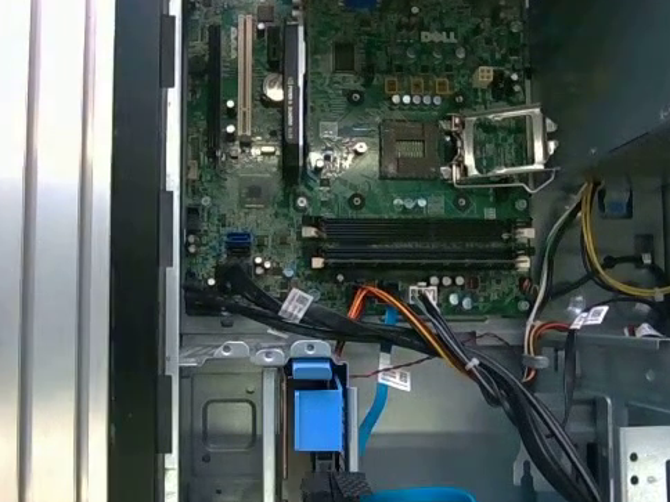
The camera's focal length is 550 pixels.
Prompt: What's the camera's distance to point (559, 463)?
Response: 11.1in.

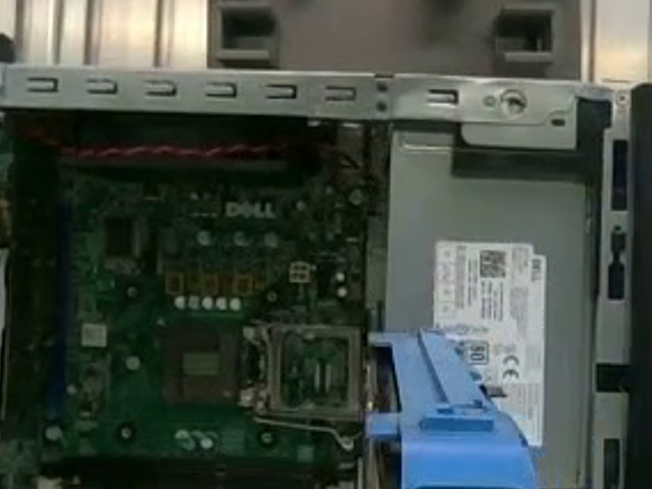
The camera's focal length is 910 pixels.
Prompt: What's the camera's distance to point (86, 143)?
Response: 14.0in.

